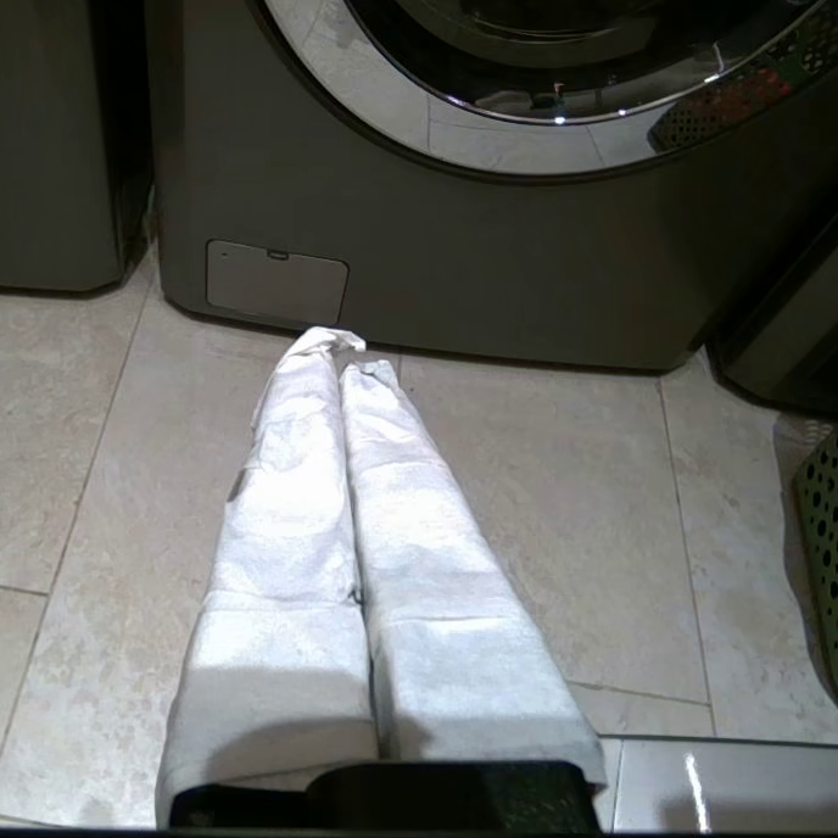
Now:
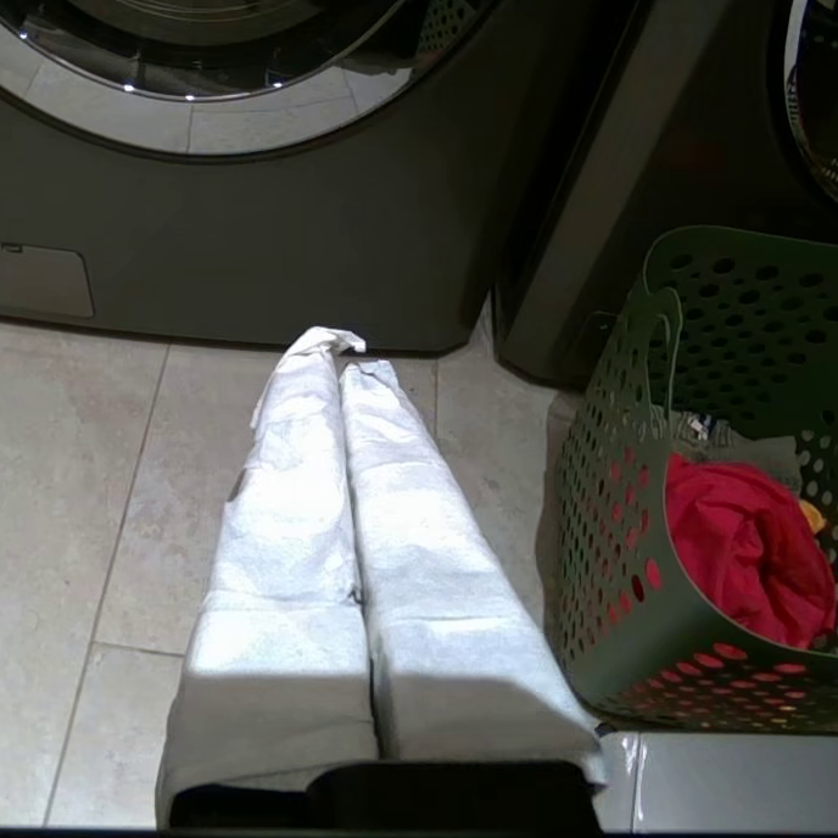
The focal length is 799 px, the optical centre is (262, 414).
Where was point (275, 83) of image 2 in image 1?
[606, 110]
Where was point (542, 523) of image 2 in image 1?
[786, 541]
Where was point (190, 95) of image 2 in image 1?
[520, 117]
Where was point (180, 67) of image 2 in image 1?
[514, 89]
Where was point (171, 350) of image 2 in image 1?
[401, 359]
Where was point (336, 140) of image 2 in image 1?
[652, 165]
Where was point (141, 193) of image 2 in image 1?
[435, 207]
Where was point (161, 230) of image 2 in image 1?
[439, 244]
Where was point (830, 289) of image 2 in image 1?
out of view
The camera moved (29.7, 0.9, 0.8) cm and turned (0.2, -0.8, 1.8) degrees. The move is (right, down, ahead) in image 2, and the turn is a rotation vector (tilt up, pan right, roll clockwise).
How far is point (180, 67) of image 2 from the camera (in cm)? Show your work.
In image 1: (514, 89)
Lens distortion: small
With the camera's turn undone = (514, 89) rotated by (-0.2, 0.8, -1.8) degrees = (516, 83)
Shift in x = 516 - 180 = 336 px
Pixels from centre = 516 - 262 = 254 px
Depth = (focal length · move right - pixels from centre · move ahead) / shift = (799 · 29.7 - 254 · 0.8) / 336 = (23730.3 - 203.2) / 336 = 23527.1 / 336 = 70.0 cm
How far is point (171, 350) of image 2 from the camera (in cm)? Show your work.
In image 1: (401, 359)
Lens distortion: small
With the camera's turn undone = (401, 359) rotated by (-0.2, 0.8, -1.8) degrees = (411, 357)
Shift in x = 411 - 171 = 240 px
Pixels from centre = 411 - 262 = 149 px
Depth = (focal length · move right - pixels from centre · move ahead) / shift = (799 · 29.7 - 149 · 0.8) / 240 = (23730.3 - 119.2) / 240 = 23611.1 / 240 = 98.4 cm
